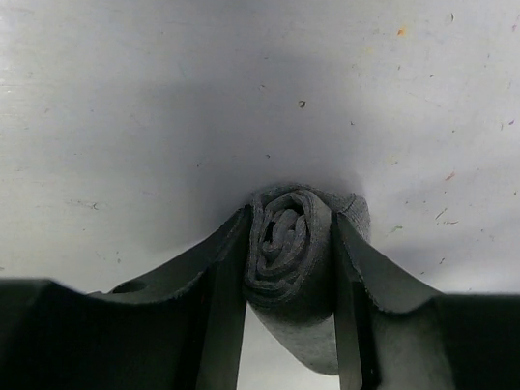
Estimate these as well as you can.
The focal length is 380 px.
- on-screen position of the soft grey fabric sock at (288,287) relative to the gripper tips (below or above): below
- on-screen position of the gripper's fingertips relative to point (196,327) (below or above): above
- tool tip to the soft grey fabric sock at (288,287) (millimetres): 33
